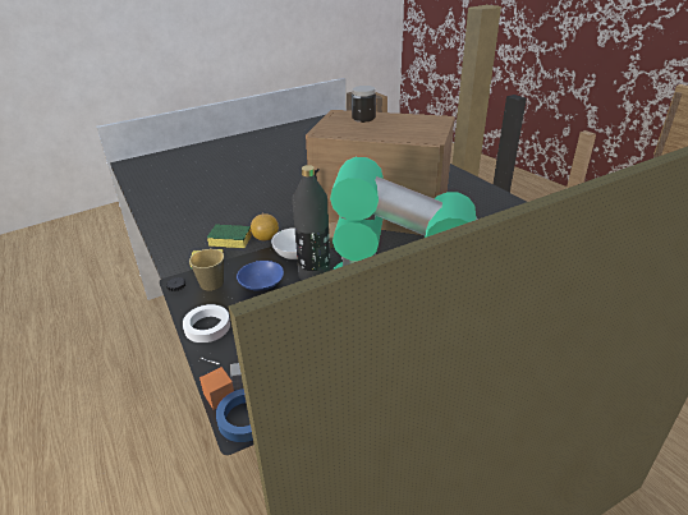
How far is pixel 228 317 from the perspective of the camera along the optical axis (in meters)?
1.178

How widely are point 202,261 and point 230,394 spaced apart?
455 mm

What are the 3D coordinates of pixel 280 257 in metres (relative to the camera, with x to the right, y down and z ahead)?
(-0.185, -0.001, 1.429)

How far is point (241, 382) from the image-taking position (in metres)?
1.017

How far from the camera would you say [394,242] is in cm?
148.6

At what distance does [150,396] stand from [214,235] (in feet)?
2.867

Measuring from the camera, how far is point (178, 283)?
4.319 ft

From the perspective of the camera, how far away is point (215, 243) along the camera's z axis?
4.844 feet

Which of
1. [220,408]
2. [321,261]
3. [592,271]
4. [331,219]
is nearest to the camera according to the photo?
[592,271]

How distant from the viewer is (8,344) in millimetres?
2205

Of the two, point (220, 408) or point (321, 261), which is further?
point (321, 261)

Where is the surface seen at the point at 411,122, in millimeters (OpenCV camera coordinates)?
(197, -408, 1516)

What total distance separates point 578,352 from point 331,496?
513mm

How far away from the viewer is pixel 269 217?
1473mm

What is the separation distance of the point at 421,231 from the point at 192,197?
976 millimetres

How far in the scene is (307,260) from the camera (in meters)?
1.284
